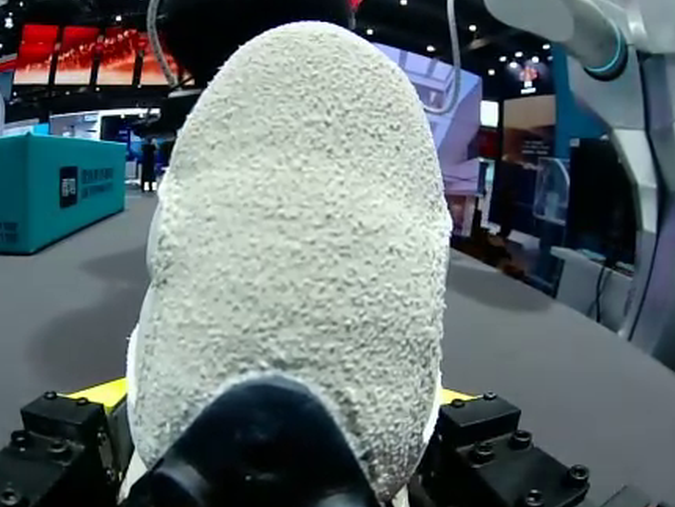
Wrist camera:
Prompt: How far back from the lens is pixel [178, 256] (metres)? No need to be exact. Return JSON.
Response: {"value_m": 0.06}

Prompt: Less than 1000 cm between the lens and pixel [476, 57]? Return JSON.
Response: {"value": true}

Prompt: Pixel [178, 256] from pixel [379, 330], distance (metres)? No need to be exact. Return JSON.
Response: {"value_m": 0.04}

